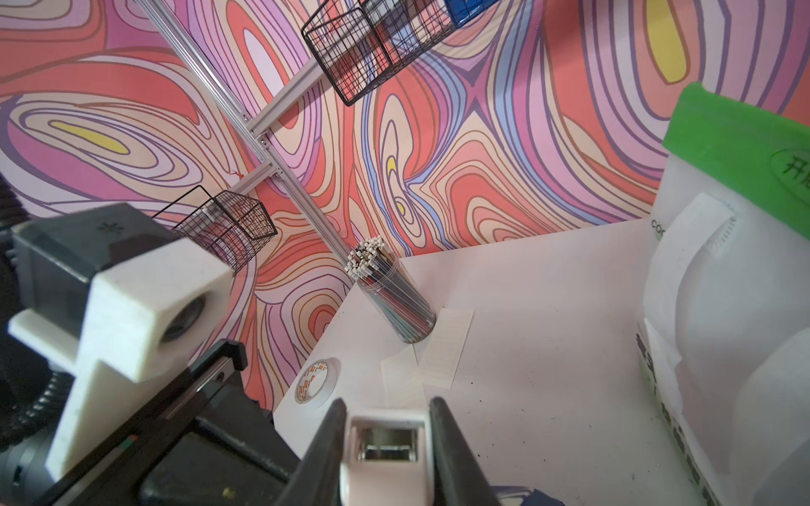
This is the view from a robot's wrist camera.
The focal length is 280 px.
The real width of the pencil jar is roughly 7.5cm.
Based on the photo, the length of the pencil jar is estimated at 20.2cm.
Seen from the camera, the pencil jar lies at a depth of 44.9cm.
